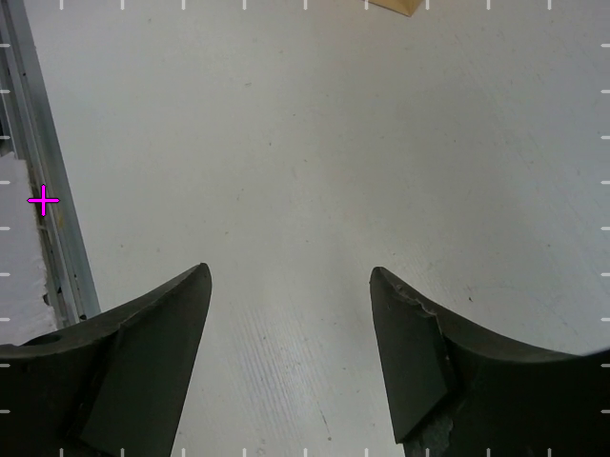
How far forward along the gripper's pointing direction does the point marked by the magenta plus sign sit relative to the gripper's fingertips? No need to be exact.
Looks like 18 centimetres.
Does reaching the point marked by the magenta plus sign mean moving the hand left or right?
Easy: left.
